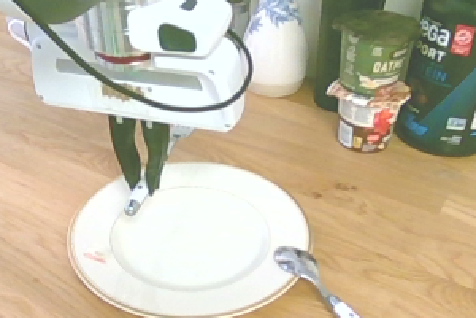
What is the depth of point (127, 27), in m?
0.492
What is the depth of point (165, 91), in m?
0.546
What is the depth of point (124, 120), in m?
0.592
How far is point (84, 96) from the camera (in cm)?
58.1
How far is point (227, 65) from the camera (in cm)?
51.5
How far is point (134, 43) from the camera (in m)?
0.500
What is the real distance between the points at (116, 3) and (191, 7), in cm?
6.2
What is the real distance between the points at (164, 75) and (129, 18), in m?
0.066
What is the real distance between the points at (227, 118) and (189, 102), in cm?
3.6
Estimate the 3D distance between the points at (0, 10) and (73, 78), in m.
0.152
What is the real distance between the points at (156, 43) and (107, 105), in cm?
10.1
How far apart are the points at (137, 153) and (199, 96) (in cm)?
10.9
